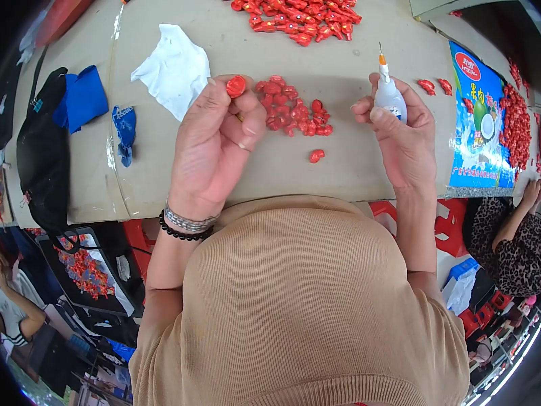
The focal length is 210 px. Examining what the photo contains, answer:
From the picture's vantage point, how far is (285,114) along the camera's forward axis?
0.225 m

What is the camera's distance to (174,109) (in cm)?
21.0

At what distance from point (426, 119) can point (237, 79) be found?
0.611 feet

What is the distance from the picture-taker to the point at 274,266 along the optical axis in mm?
180

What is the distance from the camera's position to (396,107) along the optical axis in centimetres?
15.8

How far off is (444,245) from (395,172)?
99.6 cm

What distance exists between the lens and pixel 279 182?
0.872 ft

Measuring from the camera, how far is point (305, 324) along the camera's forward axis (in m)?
0.143

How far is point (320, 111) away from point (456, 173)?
0.979 feet

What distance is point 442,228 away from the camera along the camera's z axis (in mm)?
1005

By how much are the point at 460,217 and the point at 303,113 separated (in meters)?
1.005

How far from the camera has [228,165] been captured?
0.192m

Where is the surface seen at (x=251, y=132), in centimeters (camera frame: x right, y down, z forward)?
(-1.6, -5.7, 16.3)

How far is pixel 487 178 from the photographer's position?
0.279 metres

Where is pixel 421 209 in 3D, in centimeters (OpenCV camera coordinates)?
(18.8, 0.6, 20.9)

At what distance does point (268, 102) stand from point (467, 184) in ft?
1.376

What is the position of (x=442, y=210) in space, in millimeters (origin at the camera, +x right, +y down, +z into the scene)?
(1139, 36, 1035)
